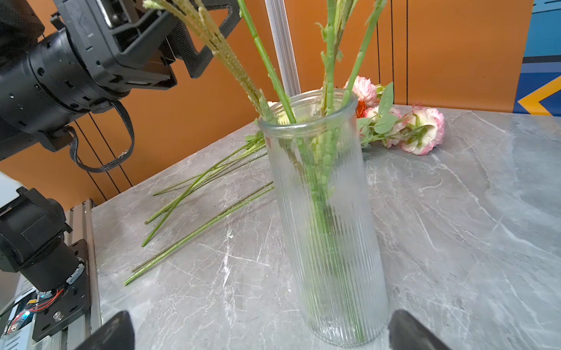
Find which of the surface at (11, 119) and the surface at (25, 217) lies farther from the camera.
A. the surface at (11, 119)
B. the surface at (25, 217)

B

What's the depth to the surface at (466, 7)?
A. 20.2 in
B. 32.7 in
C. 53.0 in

A

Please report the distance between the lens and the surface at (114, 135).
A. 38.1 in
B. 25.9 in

B

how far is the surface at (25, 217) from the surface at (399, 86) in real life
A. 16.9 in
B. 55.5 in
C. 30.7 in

C

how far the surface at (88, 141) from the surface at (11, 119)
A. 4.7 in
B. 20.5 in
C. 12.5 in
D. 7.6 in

B

